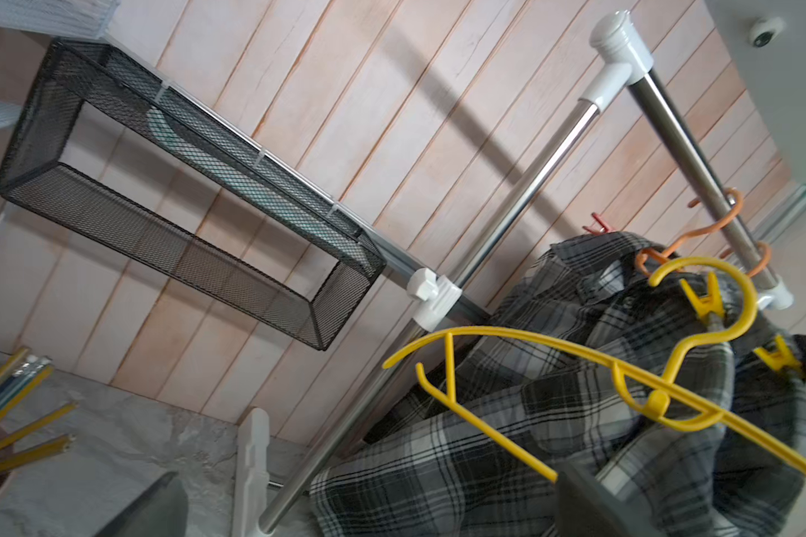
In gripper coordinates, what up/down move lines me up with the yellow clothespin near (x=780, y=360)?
down 13.5 cm
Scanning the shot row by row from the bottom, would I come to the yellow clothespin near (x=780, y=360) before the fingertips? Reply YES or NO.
NO
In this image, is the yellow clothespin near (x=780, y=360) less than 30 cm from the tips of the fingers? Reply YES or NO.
NO
